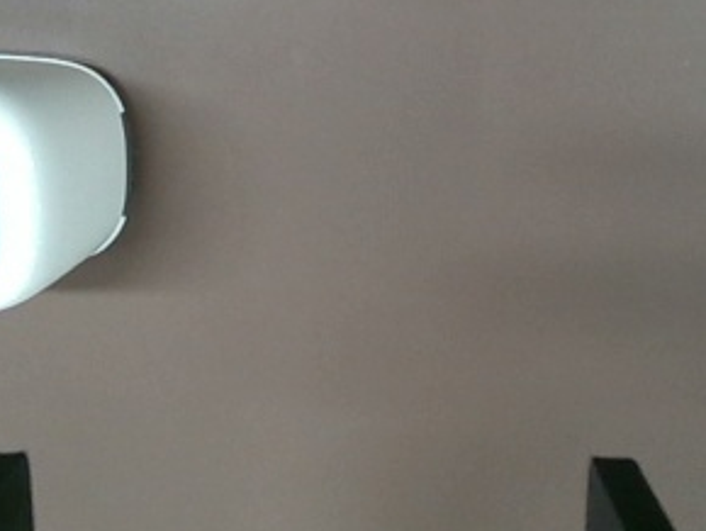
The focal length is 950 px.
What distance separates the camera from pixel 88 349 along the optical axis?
2.234 ft

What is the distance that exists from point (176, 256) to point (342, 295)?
0.386 feet

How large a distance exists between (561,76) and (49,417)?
17.03 inches

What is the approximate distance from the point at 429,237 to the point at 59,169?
25.3 cm

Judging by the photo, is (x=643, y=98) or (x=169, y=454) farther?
(x=169, y=454)

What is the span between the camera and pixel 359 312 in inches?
26.14

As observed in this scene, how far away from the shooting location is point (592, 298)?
653 millimetres

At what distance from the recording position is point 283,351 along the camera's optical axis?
0.67 m

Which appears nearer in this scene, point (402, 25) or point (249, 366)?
point (402, 25)

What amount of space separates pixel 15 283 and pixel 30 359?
0.19 m

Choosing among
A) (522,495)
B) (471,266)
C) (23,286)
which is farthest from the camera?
(522,495)

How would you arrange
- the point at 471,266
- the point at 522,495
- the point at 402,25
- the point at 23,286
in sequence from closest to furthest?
1. the point at 23,286
2. the point at 402,25
3. the point at 471,266
4. the point at 522,495

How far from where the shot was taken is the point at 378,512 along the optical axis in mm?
702

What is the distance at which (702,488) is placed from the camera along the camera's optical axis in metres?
0.69

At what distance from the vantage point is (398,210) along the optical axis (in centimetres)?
64.3

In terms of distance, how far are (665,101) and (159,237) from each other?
0.35m

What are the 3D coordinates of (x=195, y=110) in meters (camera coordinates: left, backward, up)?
(0.106, -0.632, 0.105)

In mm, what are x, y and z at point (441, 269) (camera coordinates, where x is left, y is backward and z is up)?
(-61, -653, -1)

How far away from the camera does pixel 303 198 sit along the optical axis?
0.64 metres

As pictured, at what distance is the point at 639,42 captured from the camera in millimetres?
606

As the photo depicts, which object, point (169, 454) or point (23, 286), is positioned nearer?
point (23, 286)

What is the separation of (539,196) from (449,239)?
6.8 cm

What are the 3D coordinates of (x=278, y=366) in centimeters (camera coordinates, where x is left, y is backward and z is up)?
(5.2, -67.7, -6.9)
